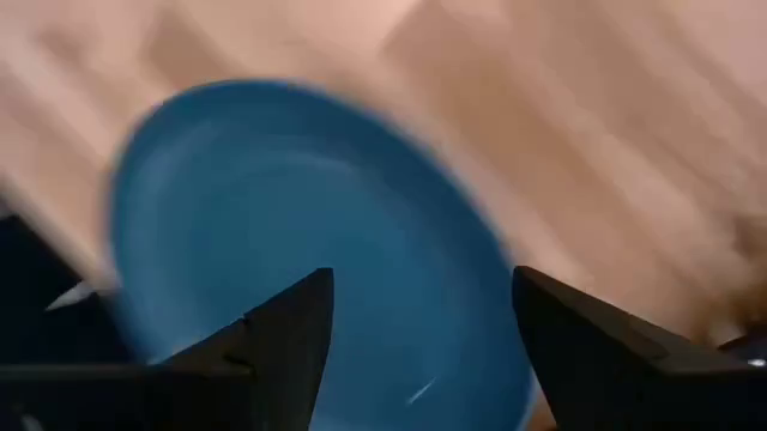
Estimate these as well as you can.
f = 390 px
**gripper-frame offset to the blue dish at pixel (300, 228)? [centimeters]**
Left 5.8 cm; down 2.3 cm; forward 9.5 cm

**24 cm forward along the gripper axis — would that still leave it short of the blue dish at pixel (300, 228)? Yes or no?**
No

